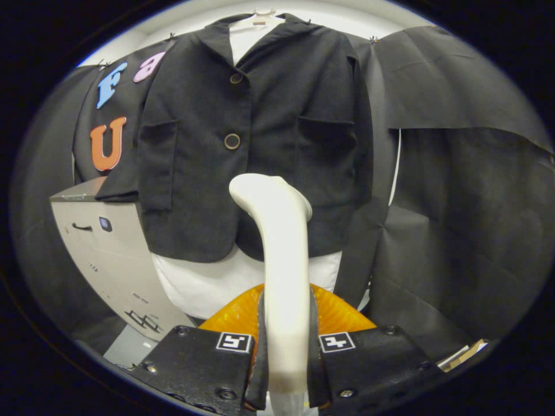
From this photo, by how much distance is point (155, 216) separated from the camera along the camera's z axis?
9.04 inches

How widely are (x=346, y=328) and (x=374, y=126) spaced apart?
0.862 meters

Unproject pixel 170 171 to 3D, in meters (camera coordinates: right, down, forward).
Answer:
(-0.149, -0.057, 0.224)

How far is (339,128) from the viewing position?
0.813 feet

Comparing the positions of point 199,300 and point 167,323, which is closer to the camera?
point 199,300

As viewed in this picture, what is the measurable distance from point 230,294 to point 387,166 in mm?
789

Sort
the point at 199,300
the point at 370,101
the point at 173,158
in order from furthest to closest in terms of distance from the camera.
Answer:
the point at 370,101, the point at 199,300, the point at 173,158

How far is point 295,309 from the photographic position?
92mm

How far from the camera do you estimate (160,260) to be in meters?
0.243

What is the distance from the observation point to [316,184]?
0.833ft

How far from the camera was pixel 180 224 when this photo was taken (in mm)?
233

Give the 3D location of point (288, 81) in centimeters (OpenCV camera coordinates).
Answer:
(1.2, -22.7, 22.5)

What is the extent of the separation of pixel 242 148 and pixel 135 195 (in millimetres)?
207

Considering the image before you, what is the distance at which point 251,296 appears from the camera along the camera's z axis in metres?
0.115

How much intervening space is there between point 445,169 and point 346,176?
0.521m

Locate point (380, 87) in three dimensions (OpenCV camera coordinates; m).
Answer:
(0.458, -0.647, 0.575)

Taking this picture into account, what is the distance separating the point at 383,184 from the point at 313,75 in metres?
0.645

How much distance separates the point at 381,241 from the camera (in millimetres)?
775

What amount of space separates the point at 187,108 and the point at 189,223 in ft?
0.636

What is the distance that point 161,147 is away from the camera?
216mm

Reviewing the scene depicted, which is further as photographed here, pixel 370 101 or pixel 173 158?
pixel 370 101

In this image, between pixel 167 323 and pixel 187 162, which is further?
pixel 167 323

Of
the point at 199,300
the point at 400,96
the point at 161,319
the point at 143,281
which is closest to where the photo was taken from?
the point at 199,300
